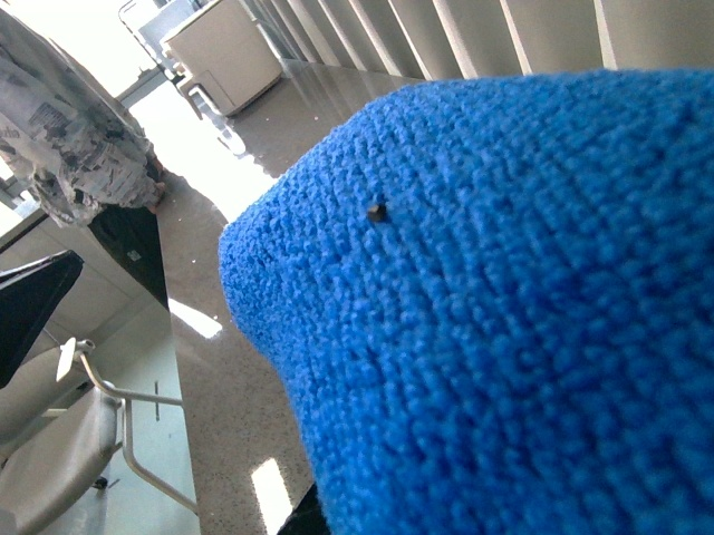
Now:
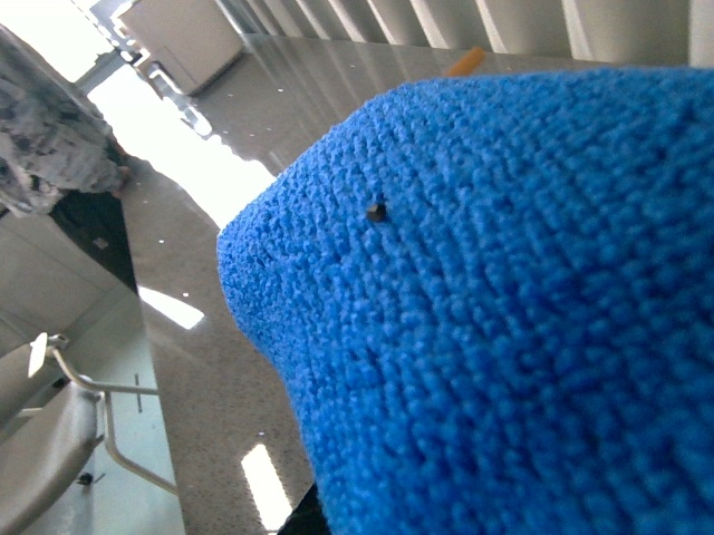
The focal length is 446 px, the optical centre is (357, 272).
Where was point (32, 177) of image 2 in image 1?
[76, 191]
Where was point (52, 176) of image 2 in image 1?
[95, 191]
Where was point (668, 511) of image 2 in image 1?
on the gripper
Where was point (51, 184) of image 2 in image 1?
[93, 198]
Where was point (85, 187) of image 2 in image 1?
[124, 202]
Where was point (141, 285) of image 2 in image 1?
[170, 298]
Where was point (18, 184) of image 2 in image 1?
[63, 196]
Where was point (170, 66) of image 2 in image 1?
[211, 88]
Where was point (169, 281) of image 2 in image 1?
[197, 297]
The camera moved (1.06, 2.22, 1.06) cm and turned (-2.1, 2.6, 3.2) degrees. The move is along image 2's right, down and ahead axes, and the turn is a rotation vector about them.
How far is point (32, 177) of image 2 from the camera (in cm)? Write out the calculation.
Same point in image 1: (76, 191)
Lens distortion: small
With the camera's turn undone = (76, 191) rotated by (2.1, -2.6, -3.2) degrees = (40, 188)
Parallax in y = 188 − 177 = 11 px
Pixels from centre = 188 − 272 = -84 px
Depth = (focal length × move down − pixels from centre × move ahead) ÷ parallax = (446 × 2.22 − (-84) × 1.06) ÷ 11 = (990.12 − (-89.04)) ÷ 11 = 1079.16 ÷ 11 = 98.1 cm
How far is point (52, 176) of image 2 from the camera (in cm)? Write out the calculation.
Same point in image 1: (95, 191)
Lens distortion: small
With the camera's turn undone = (95, 191) rotated by (2.1, -2.6, -3.2) degrees = (60, 187)
Parallax in y = 187 − 176 = 11 px
Pixels from centre = 187 − 272 = -85 px
Depth = (focal length × move down − pixels from centre × move ahead) ÷ parallax = (446 × 2.22 − (-85) × 1.06) ÷ 11 = (990.12 − (-90.1)) ÷ 11 = 1080.22 ÷ 11 = 98.2 cm
